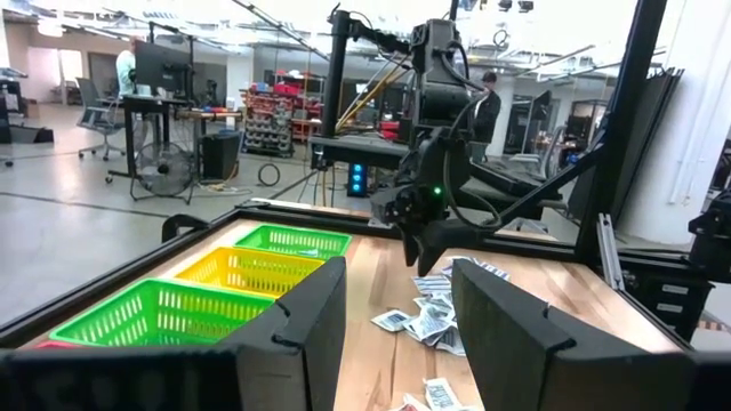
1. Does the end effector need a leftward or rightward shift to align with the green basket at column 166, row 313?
Left, judging by the image.
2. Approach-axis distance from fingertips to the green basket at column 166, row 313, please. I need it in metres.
Estimated 0.216 metres.
